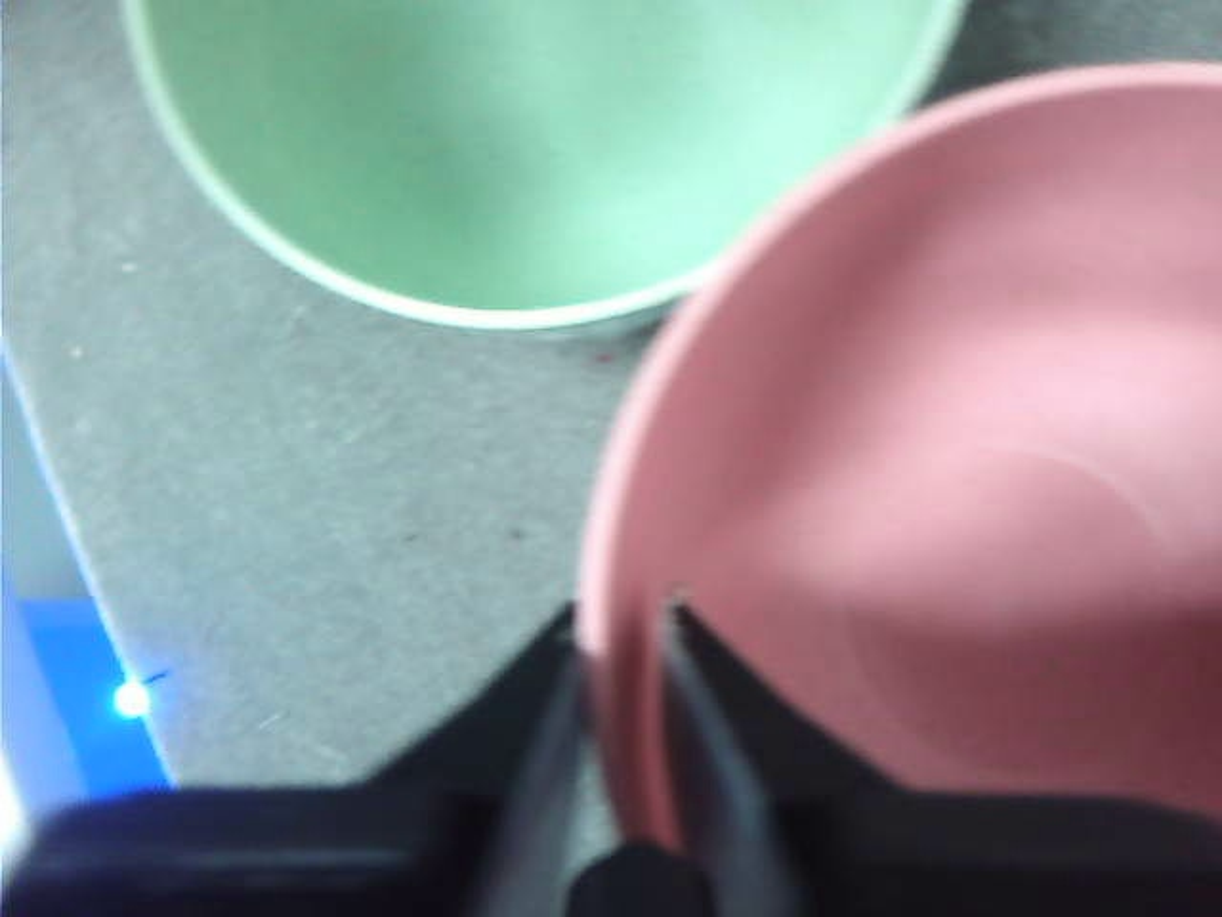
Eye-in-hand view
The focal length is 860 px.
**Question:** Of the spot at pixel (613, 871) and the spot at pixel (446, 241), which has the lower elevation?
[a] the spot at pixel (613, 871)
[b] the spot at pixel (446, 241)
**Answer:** b

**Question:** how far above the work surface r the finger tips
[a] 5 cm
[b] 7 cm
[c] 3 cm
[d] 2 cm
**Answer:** b

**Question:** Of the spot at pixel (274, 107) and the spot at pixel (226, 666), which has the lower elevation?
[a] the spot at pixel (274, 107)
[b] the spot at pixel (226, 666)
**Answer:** b

